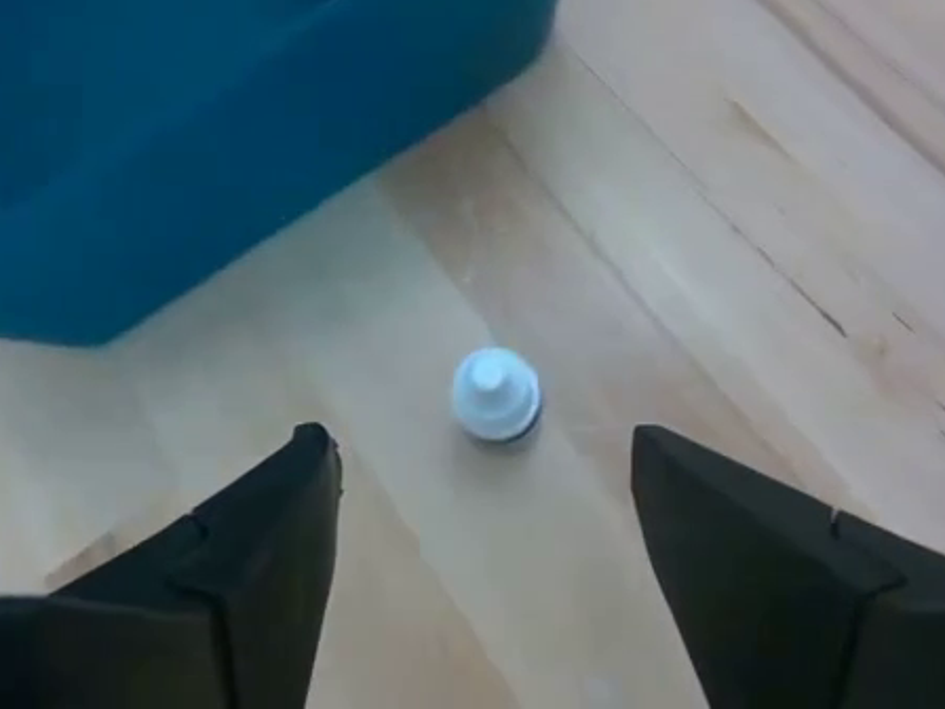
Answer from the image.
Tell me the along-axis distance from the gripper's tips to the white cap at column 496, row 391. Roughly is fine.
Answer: Close to 3 cm.
